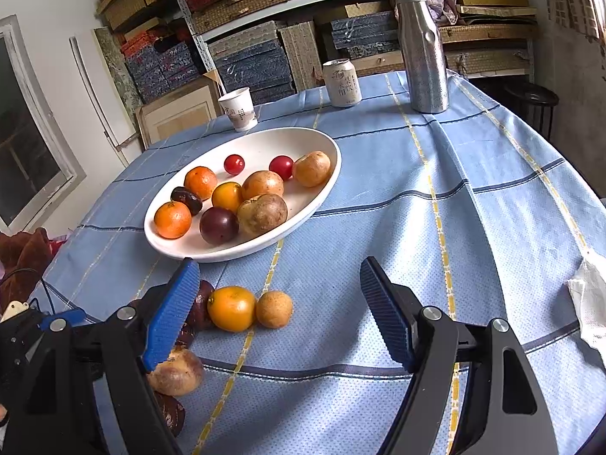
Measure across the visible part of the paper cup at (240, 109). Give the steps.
Physical span ~ 6.2 cm
Edge pixels: (226, 116), (253, 105)
Span in the image = sqrt((253 - 226)**2 + (116 - 105)**2) = 29 px
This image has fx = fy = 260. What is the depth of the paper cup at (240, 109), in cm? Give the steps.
Depth = focal length * physical span / span in the image = 260 * 6.2 / 29 = 55.6 cm
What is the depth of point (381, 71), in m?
1.157
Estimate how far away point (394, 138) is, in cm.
33.4
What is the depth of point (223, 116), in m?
0.675
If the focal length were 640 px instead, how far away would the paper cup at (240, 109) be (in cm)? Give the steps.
Depth = focal length * physical span / span in the image = 640 * 6.2 / 29 = 136.8 cm
